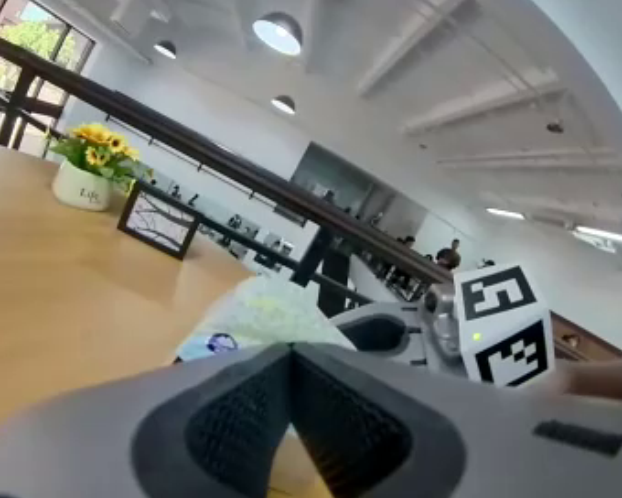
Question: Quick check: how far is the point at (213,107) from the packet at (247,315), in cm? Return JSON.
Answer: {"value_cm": 592.8}

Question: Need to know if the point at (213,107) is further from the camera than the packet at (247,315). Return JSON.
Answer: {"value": true}

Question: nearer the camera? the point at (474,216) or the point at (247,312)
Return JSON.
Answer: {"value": "point at (247,312)"}

